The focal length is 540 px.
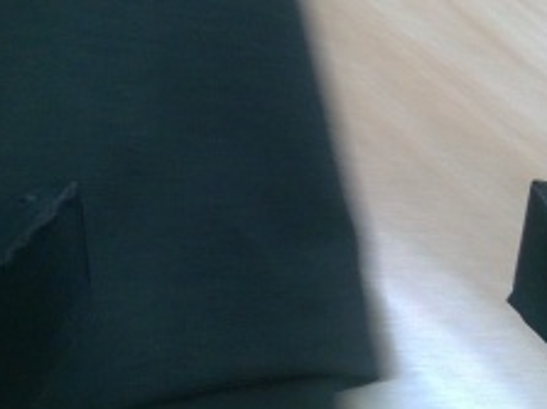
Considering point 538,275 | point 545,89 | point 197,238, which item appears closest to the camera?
point 538,275

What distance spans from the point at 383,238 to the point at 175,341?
64mm

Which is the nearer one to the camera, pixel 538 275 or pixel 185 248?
pixel 538 275

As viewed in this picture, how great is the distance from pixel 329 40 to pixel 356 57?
0.034 feet

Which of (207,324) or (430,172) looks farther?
(430,172)

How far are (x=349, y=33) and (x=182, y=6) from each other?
0.055 meters

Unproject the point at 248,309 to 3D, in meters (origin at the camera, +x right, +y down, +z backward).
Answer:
(-0.006, 0.025, -0.130)

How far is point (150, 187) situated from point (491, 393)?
102mm

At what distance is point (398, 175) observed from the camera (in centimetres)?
15.7

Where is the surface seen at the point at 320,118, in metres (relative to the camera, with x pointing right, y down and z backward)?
(0.014, -0.026, -0.160)

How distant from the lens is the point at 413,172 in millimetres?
158

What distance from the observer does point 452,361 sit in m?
0.141

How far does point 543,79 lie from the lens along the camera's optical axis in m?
0.175

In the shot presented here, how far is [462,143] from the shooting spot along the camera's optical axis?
0.536 feet

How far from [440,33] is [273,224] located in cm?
9.2

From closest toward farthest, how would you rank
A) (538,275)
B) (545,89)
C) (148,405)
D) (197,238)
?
(538,275), (148,405), (197,238), (545,89)

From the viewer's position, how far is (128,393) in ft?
0.370

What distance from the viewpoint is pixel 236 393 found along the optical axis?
0.121m

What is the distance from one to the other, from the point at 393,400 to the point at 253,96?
9.1cm

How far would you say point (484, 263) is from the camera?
5.94 inches

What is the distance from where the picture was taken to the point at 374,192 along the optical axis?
155 millimetres

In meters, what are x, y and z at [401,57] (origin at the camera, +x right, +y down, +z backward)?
(0.041, -0.048, -0.172)
